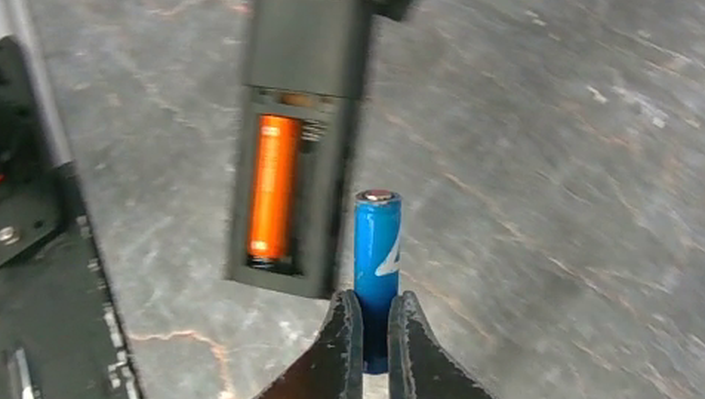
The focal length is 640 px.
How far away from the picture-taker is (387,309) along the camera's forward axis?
0.434 ft

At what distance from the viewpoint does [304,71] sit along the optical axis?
184mm

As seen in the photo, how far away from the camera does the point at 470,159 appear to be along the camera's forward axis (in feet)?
1.092

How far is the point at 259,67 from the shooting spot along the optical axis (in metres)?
0.189

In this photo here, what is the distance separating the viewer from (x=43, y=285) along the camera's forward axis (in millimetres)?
401

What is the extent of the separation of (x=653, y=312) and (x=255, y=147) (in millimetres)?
187

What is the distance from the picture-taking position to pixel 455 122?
0.345 meters

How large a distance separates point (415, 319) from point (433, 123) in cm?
24.0

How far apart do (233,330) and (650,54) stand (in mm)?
259

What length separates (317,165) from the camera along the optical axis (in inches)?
7.39

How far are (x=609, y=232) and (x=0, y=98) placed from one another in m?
0.400

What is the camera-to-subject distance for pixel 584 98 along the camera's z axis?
32.3 centimetres

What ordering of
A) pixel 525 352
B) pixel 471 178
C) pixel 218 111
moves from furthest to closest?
pixel 218 111 → pixel 471 178 → pixel 525 352

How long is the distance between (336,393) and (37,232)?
38.0 centimetres

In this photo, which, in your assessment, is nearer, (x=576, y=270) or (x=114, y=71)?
(x=576, y=270)

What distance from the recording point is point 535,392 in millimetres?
273

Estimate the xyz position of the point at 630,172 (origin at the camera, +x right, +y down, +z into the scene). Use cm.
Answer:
(13.2, -1.3, 29.8)

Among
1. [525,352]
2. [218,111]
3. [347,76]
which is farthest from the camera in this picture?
[218,111]

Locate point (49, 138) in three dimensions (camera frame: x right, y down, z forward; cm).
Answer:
(-21.1, -4.2, 46.0)

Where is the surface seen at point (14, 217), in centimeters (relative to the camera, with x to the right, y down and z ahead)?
(-21.9, 1.2, 42.7)

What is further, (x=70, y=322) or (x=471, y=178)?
(x=70, y=322)

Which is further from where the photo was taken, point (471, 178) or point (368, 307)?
point (471, 178)
